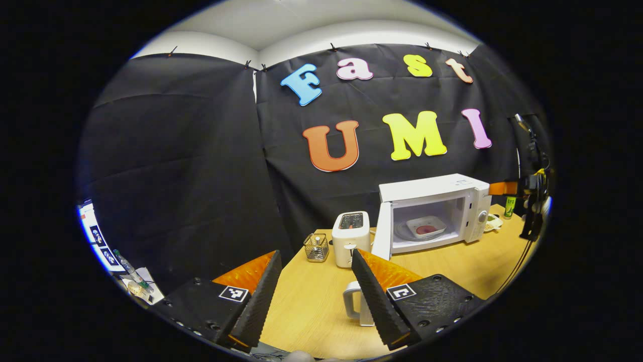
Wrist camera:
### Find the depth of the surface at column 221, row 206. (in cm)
Maybe 69 centimeters.

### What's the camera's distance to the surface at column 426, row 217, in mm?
609 millimeters.

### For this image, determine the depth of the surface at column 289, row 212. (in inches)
Looks like 38 inches.

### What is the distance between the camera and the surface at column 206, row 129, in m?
Maybe 0.63 meters.

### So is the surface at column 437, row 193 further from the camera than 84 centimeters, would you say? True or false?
False.

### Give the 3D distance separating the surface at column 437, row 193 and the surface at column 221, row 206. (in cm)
Around 91 centimeters, point to point.

